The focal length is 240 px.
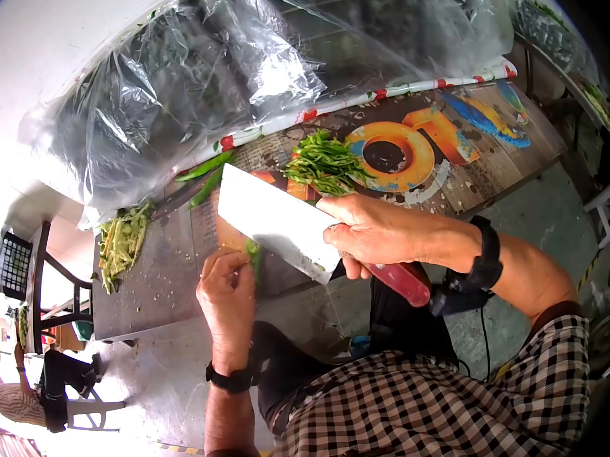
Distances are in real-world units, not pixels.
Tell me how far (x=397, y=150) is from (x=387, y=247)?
22.3 cm

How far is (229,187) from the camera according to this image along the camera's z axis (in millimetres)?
295

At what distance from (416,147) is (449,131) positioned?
8.3cm

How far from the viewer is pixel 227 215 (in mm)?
315

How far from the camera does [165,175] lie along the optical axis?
378mm

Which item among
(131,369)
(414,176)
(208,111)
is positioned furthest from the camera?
(131,369)

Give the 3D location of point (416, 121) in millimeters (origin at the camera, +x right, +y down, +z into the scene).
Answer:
(202, -189, 360)

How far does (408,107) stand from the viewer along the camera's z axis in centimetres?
37.7

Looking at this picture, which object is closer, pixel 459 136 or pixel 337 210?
pixel 337 210

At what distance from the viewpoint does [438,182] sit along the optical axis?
307mm

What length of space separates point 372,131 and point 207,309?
36.1cm

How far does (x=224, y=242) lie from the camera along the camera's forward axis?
34.4cm

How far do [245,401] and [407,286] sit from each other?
245 millimetres

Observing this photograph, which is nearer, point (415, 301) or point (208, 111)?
point (415, 301)

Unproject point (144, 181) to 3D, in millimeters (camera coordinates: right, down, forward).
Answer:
(-277, -85, 342)

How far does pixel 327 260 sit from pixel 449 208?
193 millimetres

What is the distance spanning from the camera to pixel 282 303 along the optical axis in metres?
1.03

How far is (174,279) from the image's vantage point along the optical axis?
0.34 m

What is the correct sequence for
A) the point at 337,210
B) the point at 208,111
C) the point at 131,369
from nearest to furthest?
the point at 337,210 < the point at 208,111 < the point at 131,369

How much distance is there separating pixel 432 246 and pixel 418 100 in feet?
1.17

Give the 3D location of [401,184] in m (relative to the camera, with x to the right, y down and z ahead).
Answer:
(0.140, -0.062, 0.319)

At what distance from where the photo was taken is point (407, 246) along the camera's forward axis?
0.18 m
